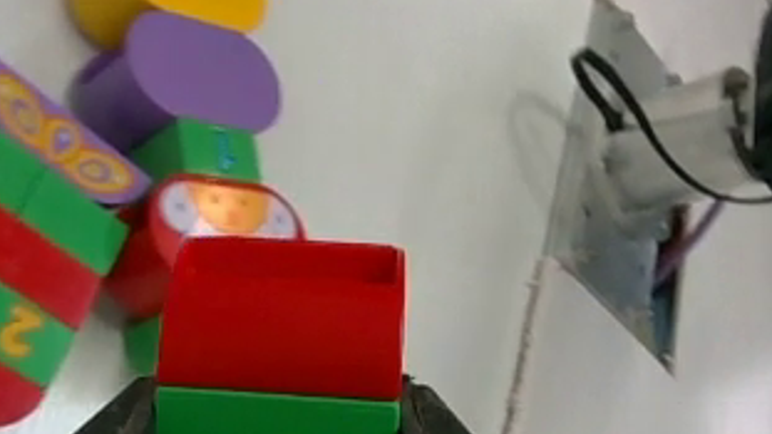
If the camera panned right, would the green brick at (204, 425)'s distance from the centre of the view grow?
yes

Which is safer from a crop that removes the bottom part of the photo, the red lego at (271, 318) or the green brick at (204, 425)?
the red lego

